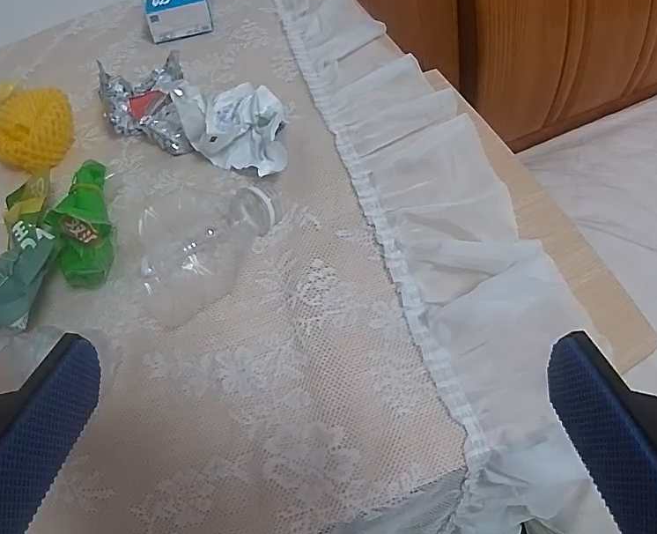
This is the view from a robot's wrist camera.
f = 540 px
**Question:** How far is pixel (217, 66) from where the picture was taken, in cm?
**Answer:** 46.6

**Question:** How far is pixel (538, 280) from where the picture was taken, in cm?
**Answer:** 29.6

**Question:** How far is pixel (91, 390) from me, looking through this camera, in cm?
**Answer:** 10.8

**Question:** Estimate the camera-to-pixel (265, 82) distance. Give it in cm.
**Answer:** 44.6

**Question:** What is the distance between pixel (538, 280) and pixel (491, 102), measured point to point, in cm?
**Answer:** 43.6

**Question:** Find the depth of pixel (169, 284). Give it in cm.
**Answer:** 34.3

